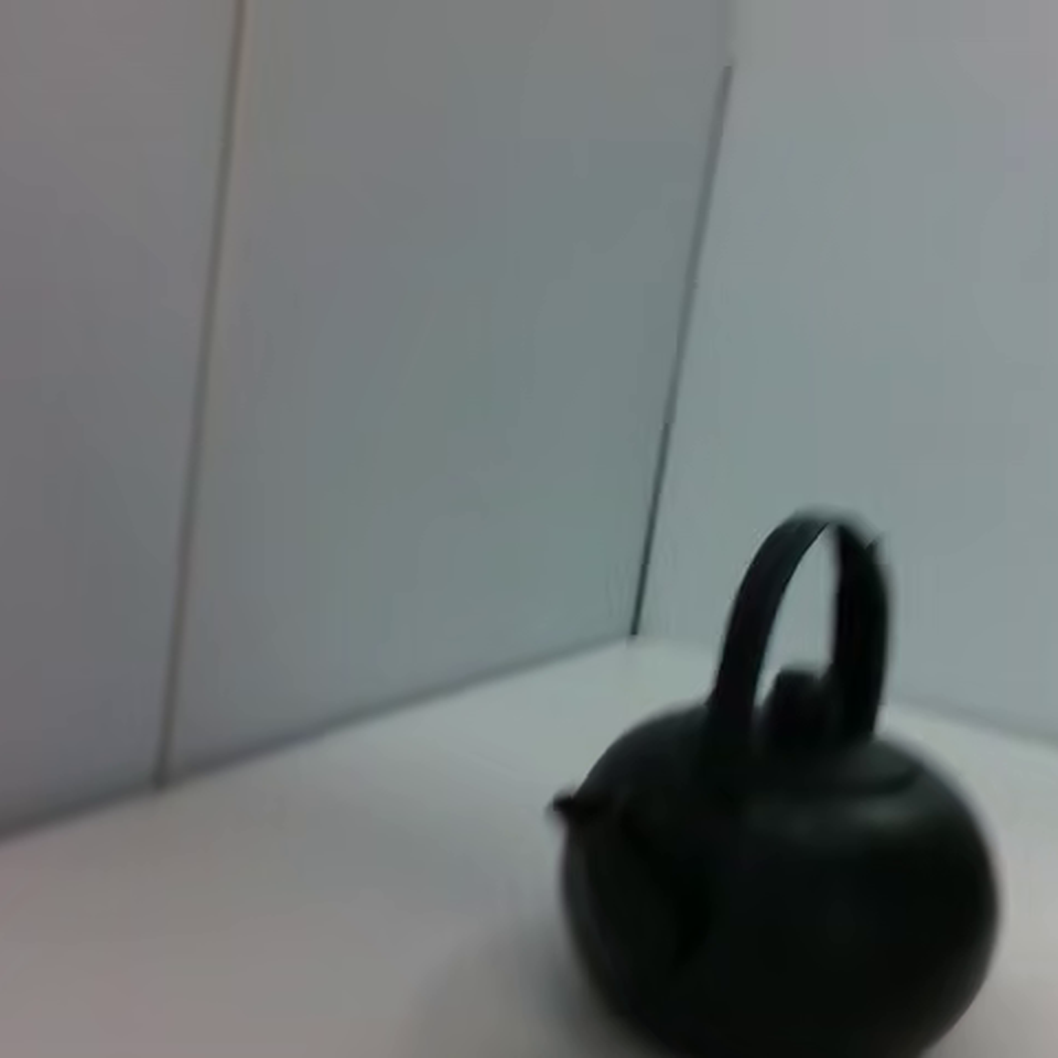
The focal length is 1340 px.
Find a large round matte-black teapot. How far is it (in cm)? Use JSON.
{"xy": [779, 891], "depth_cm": 35.8}
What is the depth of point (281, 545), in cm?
56.5
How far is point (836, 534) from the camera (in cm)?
41.2
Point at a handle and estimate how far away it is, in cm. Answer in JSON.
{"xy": [862, 605], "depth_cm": 42.8}
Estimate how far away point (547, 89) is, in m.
0.653
